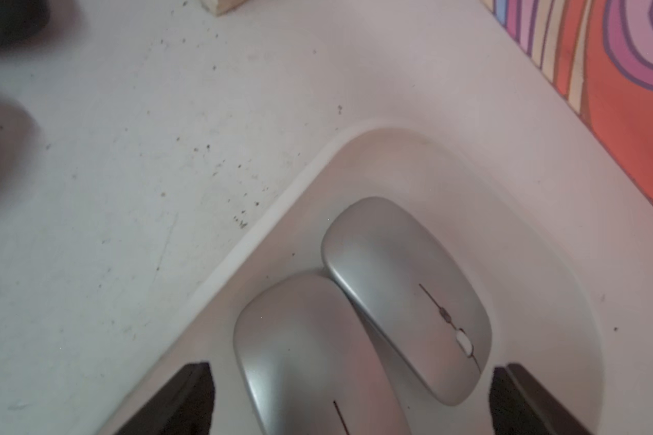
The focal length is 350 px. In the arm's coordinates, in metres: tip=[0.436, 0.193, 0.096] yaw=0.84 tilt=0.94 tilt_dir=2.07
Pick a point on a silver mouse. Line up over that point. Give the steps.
Silver mouse: at (398, 275)
Where the gripper would land: (304, 371)
Error right in the image ~ 0.048 m
Error up in the image ~ 0.042 m
Image right, in the arm's axes = (cos(yaw), sin(yaw)) = (cos(0.84), sin(0.84)) = (0.667, 0.745)
Image up, in the arm's axes = (-sin(yaw), cos(yaw)) = (-0.745, 0.667)
Move = error right * image right + error up * image up = 0.048 * (0.667, 0.745) + 0.042 * (-0.745, 0.667) = (0.001, 0.064) m
Goal = tip + move = (0.436, 0.193) + (0.001, 0.064) = (0.437, 0.257) m
Length of the move = sqrt(0.001**2 + 0.064**2) = 0.064 m
Lined up before moving (within 0.02 m)? 0.064 >= 0.02, so no
